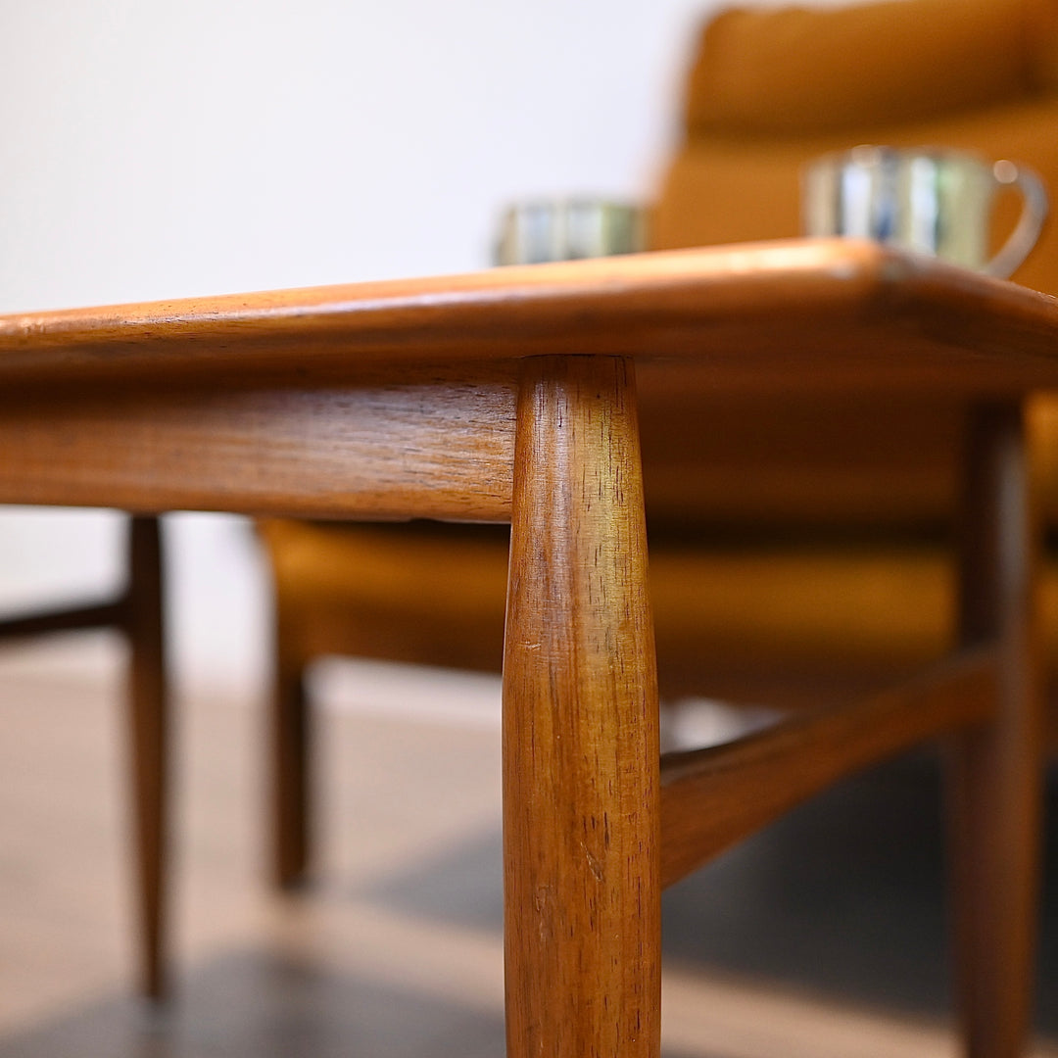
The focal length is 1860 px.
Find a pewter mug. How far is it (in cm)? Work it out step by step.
Position in the image: (924, 203)
Opposite edges: (803, 186), (1044, 218)
Apparent size = √((1044 - 803)² + (218 - 186)²) = 243 px
True size ≈ 11.2 cm
Distance from the camera = focal length × true size / apparent size = 1860 × 11.2 / 243 = 85.7 cm
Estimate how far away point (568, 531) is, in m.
0.60
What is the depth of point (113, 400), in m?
0.68
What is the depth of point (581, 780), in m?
0.60
